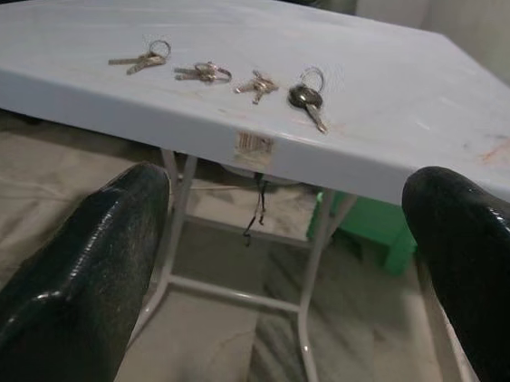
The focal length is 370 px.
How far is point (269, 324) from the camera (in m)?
0.935
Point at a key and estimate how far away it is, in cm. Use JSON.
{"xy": [303, 97], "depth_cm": 36.2}
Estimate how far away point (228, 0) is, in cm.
80.2
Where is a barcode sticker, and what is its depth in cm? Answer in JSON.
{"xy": [253, 151], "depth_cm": 31.4}
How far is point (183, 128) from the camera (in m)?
0.315
